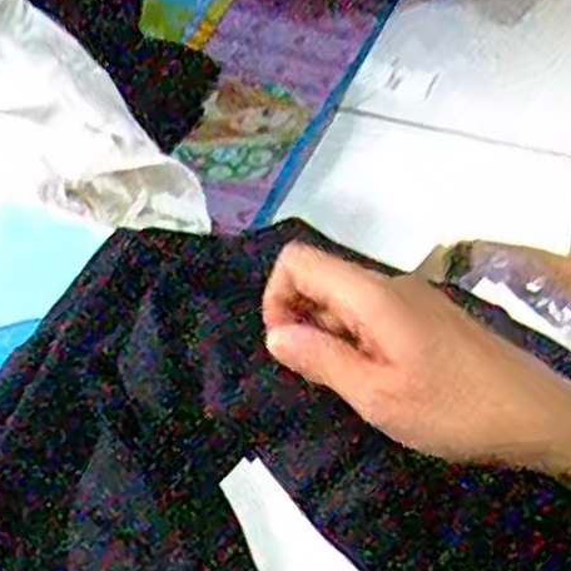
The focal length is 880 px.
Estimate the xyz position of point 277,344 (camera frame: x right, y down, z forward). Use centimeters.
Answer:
(-0.3, 2.4, 35.9)

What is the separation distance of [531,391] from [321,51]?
2.662 feet

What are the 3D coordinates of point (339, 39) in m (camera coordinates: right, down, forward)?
(0.065, -0.292, 1.068)

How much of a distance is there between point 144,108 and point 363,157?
25.6 cm

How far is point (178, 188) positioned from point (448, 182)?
0.326m

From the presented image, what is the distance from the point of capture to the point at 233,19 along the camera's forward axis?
1.078 meters

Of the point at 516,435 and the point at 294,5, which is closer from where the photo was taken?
the point at 516,435

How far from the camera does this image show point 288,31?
1054 mm

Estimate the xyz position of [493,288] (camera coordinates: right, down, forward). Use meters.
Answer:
(0.177, 0.003, 0.755)

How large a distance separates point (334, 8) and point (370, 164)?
0.202 m

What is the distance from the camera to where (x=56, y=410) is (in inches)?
16.71

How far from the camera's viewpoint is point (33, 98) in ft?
2.715

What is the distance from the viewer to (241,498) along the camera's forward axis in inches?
15.76

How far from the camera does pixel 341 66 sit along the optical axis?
1.067m

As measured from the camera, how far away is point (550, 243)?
96.1 cm

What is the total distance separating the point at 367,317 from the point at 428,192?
68.7cm

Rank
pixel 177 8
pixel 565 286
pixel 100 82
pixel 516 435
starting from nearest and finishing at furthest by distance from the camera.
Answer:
pixel 516 435
pixel 565 286
pixel 100 82
pixel 177 8

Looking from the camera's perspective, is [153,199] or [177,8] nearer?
[153,199]

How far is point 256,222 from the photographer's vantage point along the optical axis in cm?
87.1

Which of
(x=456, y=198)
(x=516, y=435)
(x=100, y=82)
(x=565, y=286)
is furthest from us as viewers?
(x=456, y=198)

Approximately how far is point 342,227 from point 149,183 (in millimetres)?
281

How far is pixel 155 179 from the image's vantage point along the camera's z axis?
815 millimetres

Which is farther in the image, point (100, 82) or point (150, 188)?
point (100, 82)
